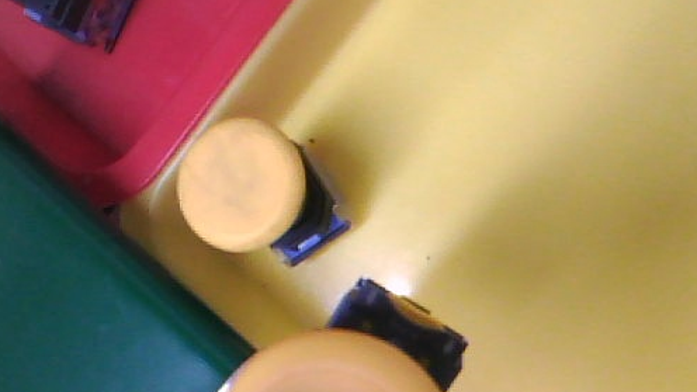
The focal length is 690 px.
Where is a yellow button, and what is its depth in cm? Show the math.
Location: (239, 181)
Opposite edges: (195, 231), (287, 139)
Size in pixels = √((287 - 195)² + (231 - 139)²) = 130 px
Actual size ≈ 3.8 cm
Distance from the camera = focal length × actual size / size in pixels = 690 × 3.8 / 130 = 20.2 cm
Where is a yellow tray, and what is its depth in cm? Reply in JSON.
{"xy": [545, 139], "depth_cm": 25.2}
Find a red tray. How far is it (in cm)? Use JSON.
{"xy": [101, 114], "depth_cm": 28.7}
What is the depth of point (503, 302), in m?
0.255
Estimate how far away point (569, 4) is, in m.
0.251
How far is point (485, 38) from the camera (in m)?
0.257
